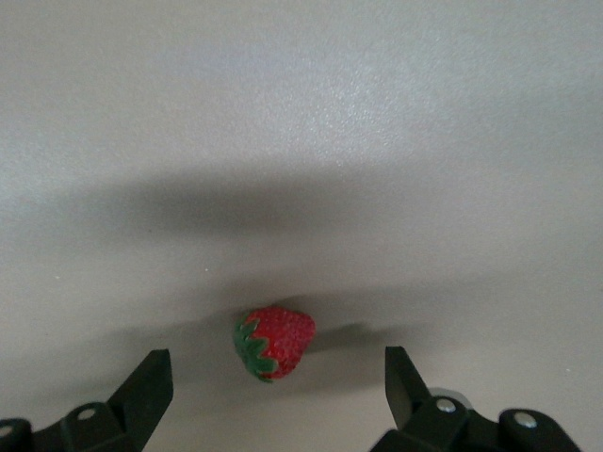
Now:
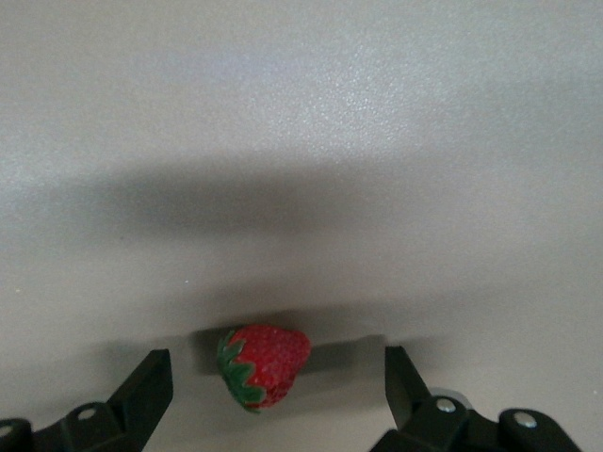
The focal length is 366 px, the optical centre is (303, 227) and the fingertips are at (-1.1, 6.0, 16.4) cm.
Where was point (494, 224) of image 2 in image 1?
[477, 220]
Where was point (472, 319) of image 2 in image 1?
[459, 304]
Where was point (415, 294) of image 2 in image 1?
[408, 281]
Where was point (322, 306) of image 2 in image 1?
[326, 292]
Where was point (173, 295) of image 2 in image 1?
[187, 284]
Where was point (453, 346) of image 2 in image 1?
[442, 327]
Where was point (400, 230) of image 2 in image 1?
[395, 224]
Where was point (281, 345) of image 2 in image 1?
[290, 324]
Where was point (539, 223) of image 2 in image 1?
[517, 219]
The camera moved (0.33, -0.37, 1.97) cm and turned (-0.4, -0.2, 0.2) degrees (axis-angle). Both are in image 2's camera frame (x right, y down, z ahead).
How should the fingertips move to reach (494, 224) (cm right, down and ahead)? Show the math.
In image 1: (477, 220)
Lens distortion: small
With the camera's turn undone = (477, 220) rotated by (0.4, 0.2, -0.2) degrees = (479, 217)
Shift in x = 479 - 494 = -15 px
Pixels from centre = 479 - 303 = 176 px
Depth = (focal length · move right - pixels from centre · move ahead) / shift = (366 · 0.33 - 176 · 1.97) / (-15) = (120.78 - 346.72) / (-15) = -225.94 / (-15) = 15.1 cm
Right of the camera = (x - centre x) · depth / focal length = (494 - 303) · 15.1 / 366 = 7.9 cm
Down from the camera = (y - centre y) · depth / focal length = (224 - 227) · 15.1 / 366 = -0.1 cm
From the fingertips = (right, down, depth) - fingertips = (7.9, -0.1, 15.1) - (-1.1, 6.0, 16.4) = (9.0, -6.1, -1.3) cm
Between the fingers? no
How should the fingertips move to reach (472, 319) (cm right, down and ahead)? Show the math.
In image 1: (459, 304)
Lens distortion: small
With the camera's turn undone = (459, 304) rotated by (0.4, 0.2, -0.2) degrees = (461, 301)
Shift in y = 301 - 319 = -18 px
Pixels from centre = 301 - 227 = 74 px
Depth = (focal length · move down - pixels from centre · move ahead) / shift = (366 · (-0.37) - 74 · 1.97) / (-18) = (-135.42 - 145.78) / (-18) = -281.2 / (-18) = 15.6 cm
Right of the camera = (x - centre x) · depth / focal length = (472 - 303) · 15.6 / 366 = 7.2 cm
Down from the camera = (y - centre y) · depth / focal length = (319 - 227) · 15.6 / 366 = 3.9 cm
From the fingertips = (right, down, depth) - fingertips = (7.2, 3.9, 15.6) - (-1.1, 6.0, 16.4) = (8.3, -2.1, -0.8) cm
Between the fingers? no
